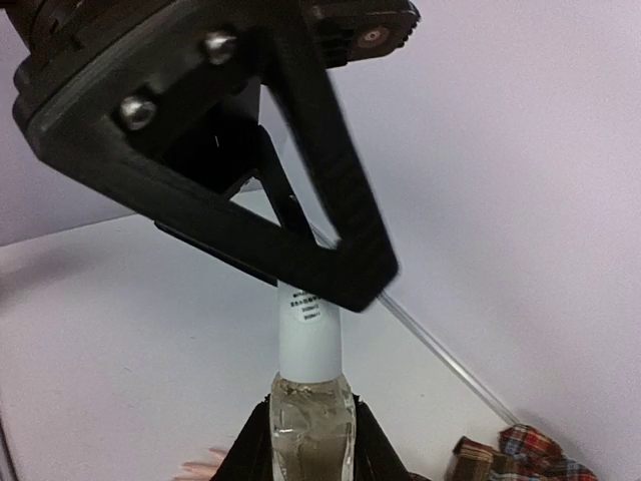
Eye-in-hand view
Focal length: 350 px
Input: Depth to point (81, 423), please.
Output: Point (81, 423) sits about 13.3 inches away.
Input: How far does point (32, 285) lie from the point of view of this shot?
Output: It's 18.1 inches away.
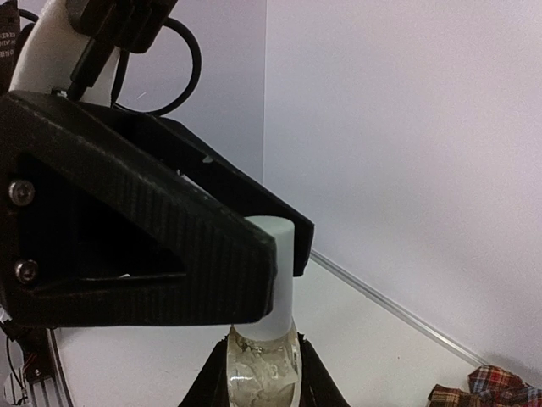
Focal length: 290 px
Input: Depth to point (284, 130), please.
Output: Point (284, 130) sits about 32.9 inches away.
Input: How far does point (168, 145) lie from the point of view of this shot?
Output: It's 3.6 inches away.
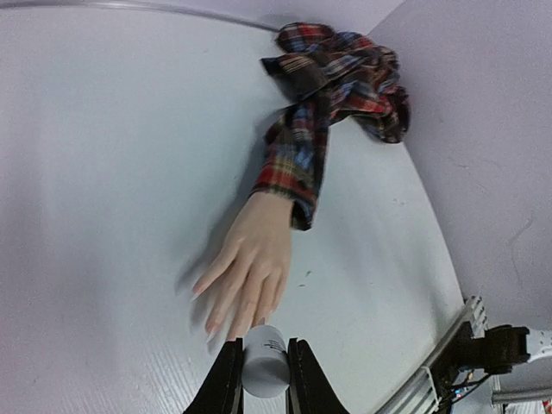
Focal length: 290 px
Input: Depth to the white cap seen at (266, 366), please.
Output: The white cap seen at (266, 366) sits about 2.9 inches away.
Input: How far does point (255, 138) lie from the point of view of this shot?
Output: It's 15.8 inches away.
